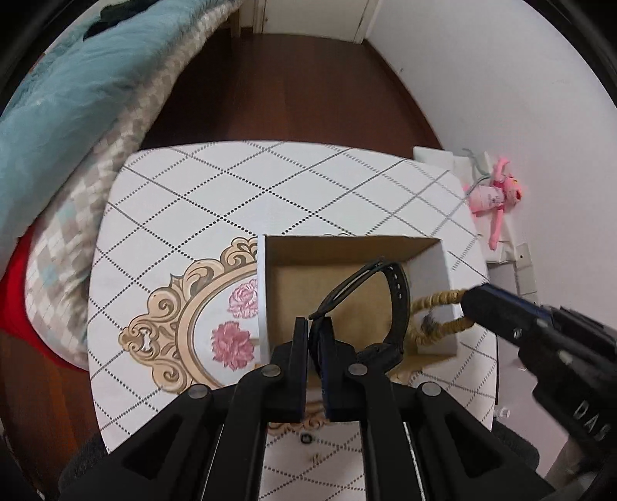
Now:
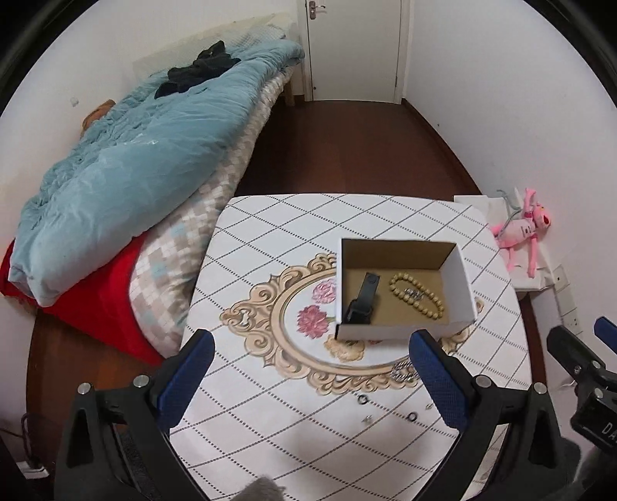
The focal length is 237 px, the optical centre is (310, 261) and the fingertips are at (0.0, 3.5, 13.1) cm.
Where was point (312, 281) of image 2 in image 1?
[228, 282]
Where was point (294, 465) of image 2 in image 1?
out of view
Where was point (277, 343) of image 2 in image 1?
[191, 376]
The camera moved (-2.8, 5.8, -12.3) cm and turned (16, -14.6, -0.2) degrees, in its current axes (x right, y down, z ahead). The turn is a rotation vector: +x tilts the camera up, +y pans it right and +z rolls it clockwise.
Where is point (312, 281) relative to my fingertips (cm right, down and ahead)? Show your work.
In image 1: (228, 282)
Lens distortion: small
With the camera's turn undone = (228, 282) rotated by (-16, 14.6, 0.2) degrees = (288, 349)
Parallax in y = 349 − 281 = 68 px
Pixels from centre = 349 − 261 = 88 px
Depth = (focal length × move down − pixels from centre × move ahead) / parallax = (237 × 5.8 − 88 × (-12.3)) / 68 = (1374.6 − (-1082.4)) / 68 = 2457 / 68 = 36.1 cm
Right of the camera ≈ 0.4 cm
Down from the camera ≈ 2.9 cm
Offset = (right, down, depth) − fingertips = (0.4, 2.9, 36.1) − (0.0, 3.5, 13.1) = (0.4, -0.6, 23.0) cm
Is that point where the fingertips would close? no
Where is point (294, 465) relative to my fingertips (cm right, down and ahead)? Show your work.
In image 1: out of view, so can't triangulate
Estimated depth ≈ 21.2 cm
Right of the camera ≈ -1.9 cm
Down from the camera ≈ 25.3 cm
Offset = (right, down, depth) − fingertips = (-1.9, 25.3, 21.2) − (0.0, 3.5, 13.1) = (-1.9, 21.8, 8.1) cm
Is that point where the fingertips would close? no
